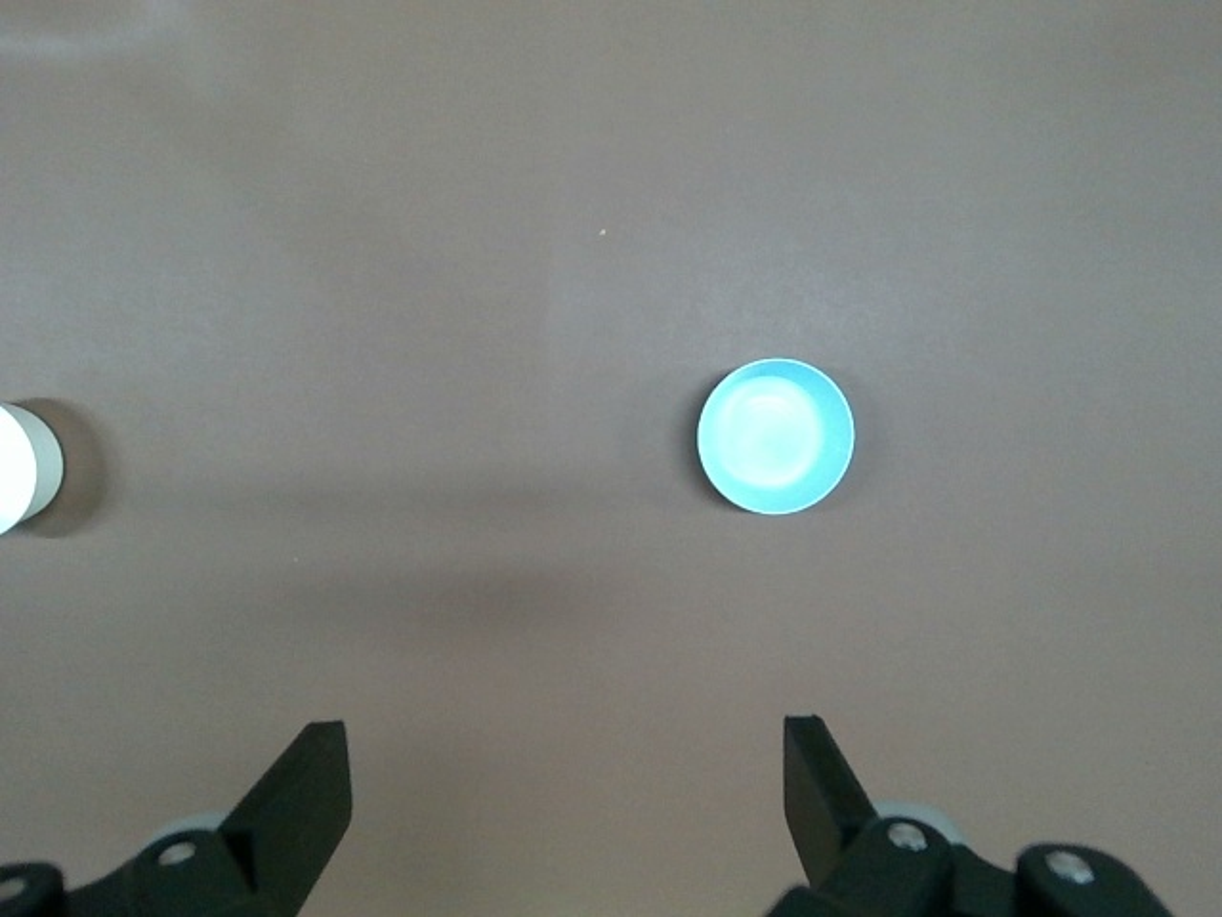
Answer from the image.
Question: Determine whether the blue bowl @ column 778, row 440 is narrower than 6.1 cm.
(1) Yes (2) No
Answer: 2

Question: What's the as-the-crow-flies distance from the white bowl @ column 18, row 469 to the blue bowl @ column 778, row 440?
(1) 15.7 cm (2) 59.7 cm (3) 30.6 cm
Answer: 2

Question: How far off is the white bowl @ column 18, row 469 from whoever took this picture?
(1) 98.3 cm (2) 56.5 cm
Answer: 2

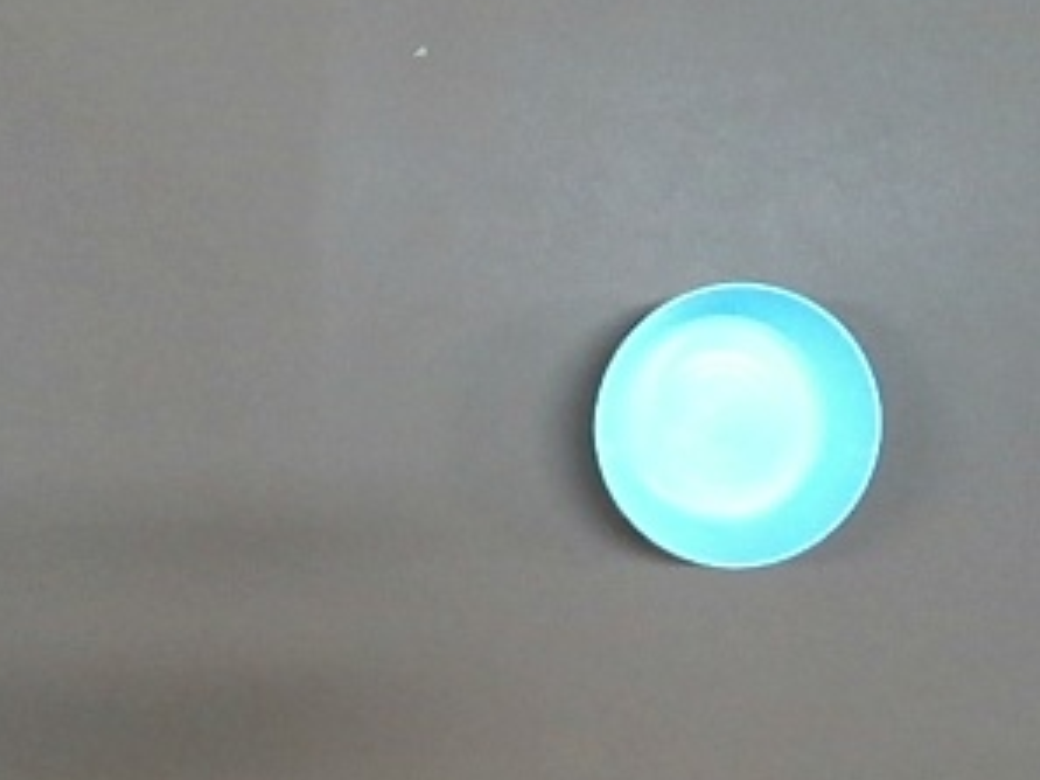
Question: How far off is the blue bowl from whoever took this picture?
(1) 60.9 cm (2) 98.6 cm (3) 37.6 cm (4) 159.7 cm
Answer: 1

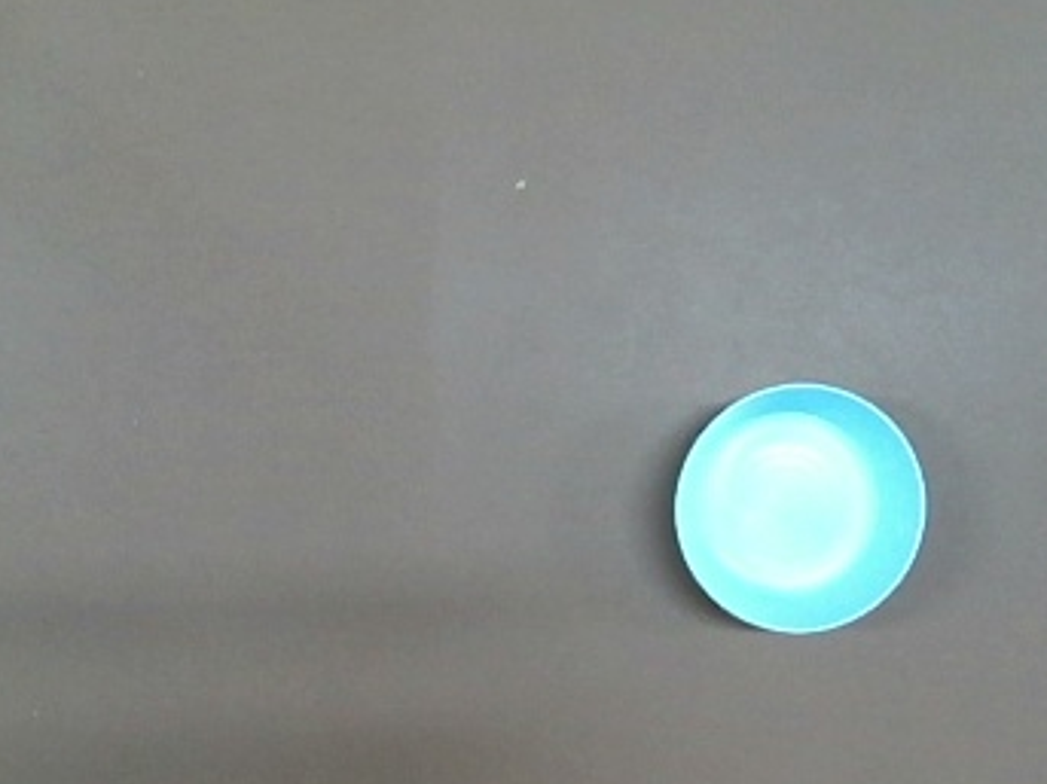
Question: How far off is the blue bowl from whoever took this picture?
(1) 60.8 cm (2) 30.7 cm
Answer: 1

